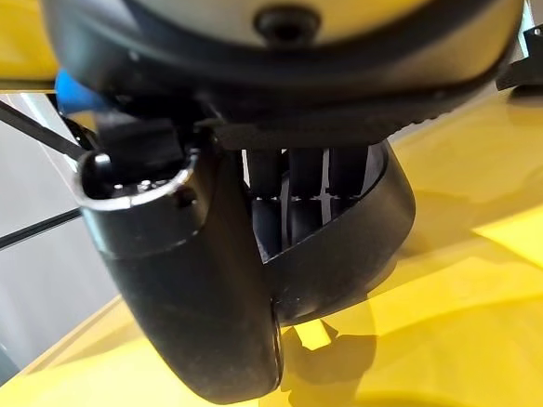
Prompt: How far is the spot at pixel <514, 212> from where the picture was taken?
a) 199 mm
b) 122 mm
Response: b) 122 mm

Prompt: Work out how far the spot at pixel <211, 299> is from the camera's viewpoint.
a) 32 mm
b) 60 mm
Response: b) 60 mm

Prompt: Report the depth value at the spot at pixel <455, 270>.
a) 110 mm
b) 61 mm
Response: a) 110 mm

Prompt: What distance separates the spot at pixel <319, 127> from the camera?
a) 58 mm
b) 36 mm
Response: a) 58 mm

Prompt: Checking: how far is the spot at pixel <408, 334> from my camera right now?
a) 96 mm
b) 190 mm
Response: a) 96 mm

